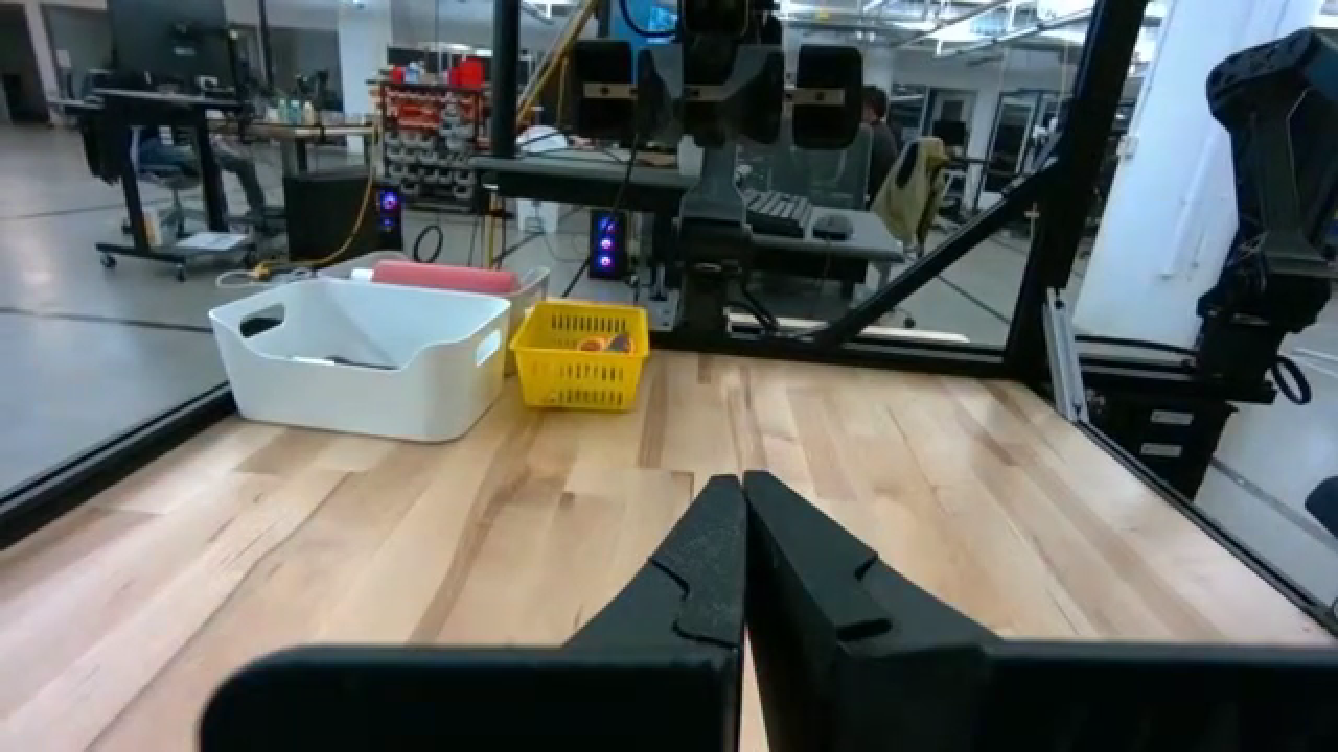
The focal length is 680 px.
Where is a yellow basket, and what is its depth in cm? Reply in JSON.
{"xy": [569, 377], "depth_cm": 56.7}
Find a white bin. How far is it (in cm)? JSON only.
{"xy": [398, 331], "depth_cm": 61.0}
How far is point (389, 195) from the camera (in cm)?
367.2
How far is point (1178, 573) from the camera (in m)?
0.42
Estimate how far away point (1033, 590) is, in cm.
39.6
